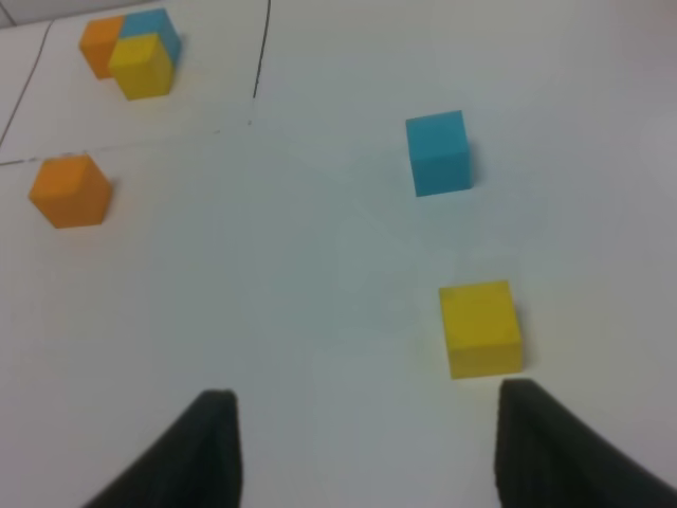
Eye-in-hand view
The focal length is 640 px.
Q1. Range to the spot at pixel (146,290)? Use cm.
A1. 45.9 centimeters

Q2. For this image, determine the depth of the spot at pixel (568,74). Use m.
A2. 0.503 meters

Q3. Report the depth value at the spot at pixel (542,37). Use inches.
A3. 21.1 inches

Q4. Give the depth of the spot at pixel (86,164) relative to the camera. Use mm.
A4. 493 millimeters

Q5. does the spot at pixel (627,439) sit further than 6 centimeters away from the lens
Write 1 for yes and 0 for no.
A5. 1

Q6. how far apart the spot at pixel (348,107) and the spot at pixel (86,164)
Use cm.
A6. 21.3 centimeters

